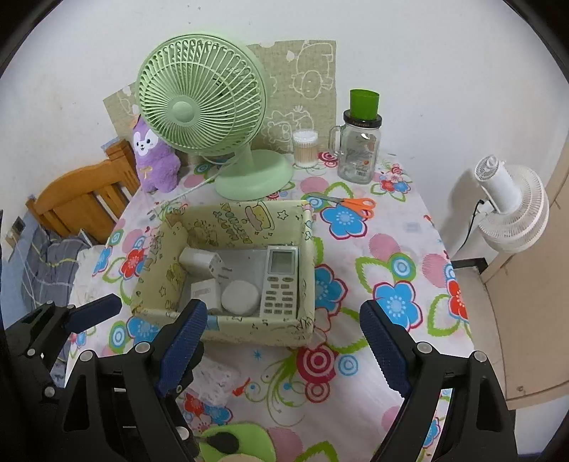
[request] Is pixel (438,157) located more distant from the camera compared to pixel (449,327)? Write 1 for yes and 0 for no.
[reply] 1
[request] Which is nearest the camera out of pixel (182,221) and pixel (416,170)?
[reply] pixel (182,221)
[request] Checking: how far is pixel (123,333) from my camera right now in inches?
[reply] 10.6
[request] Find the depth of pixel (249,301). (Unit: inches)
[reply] 10.5
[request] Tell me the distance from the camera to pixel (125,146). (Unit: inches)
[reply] 17.9
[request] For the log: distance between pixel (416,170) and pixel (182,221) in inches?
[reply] 24.6
